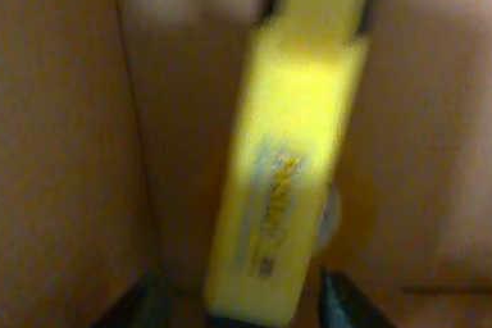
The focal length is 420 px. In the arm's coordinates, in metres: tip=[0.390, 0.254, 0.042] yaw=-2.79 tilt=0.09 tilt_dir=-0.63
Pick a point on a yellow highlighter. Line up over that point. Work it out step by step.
Yellow highlighter: at (308, 41)
Spot straight below the gripper: (246, 270)
Gap right in the image ≈ 0.011 m
Gap up in the image ≈ 0.054 m
Image right, in the arm's axes = (cos(yaw), sin(yaw)) = (cos(-2.79), sin(-2.79)) = (-0.939, -0.344)
Image up, in the arm's axes = (-sin(yaw), cos(yaw)) = (0.344, -0.939)
Move = gap right × image right + gap up × image up = 0.011 × (-0.939, -0.344) + 0.054 × (0.344, -0.939) = (0.008, -0.054) m
Goal = tip + move = (0.390, 0.254) + (0.008, -0.054) = (0.398, 0.200) m
Length of the move = √(0.008² + (-0.054)²) = 0.055 m
Lined up before moving (within 0.02 m)? 0.055 ≥ 0.02, so no
